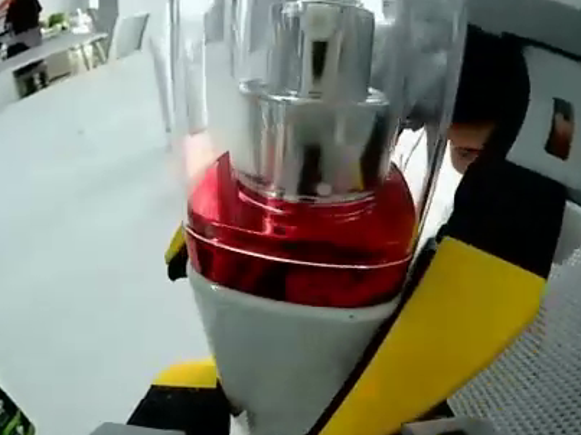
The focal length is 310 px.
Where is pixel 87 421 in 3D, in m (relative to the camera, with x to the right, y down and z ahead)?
(-0.158, 0.159, 0.158)

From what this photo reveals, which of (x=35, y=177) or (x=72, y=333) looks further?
(x=35, y=177)

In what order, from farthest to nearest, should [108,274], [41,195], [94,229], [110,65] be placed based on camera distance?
1. [110,65]
2. [41,195]
3. [94,229]
4. [108,274]

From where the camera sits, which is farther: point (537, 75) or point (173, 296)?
point (173, 296)

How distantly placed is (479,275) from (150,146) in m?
0.488

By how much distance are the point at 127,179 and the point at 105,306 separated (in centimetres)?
20.0

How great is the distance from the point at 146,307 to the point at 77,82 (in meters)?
0.907

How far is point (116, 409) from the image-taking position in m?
0.172

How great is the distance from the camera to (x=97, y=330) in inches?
8.62

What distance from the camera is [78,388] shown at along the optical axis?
0.176 m

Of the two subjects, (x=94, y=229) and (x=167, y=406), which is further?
(x=94, y=229)

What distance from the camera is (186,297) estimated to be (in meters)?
0.258

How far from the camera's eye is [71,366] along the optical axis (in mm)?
188

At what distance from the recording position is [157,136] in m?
0.467

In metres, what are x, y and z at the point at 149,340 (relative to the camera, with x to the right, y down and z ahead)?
(-0.118, 0.103, 0.222)

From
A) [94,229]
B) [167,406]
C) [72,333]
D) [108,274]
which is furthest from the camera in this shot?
[94,229]

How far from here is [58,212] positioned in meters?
0.320

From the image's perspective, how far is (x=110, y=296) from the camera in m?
0.247

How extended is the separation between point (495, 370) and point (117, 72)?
3.641ft

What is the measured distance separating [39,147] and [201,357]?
1.767 ft

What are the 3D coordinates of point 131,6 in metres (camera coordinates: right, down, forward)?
(-1.470, -1.947, 2.046)

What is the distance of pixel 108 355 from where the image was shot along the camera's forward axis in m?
0.205
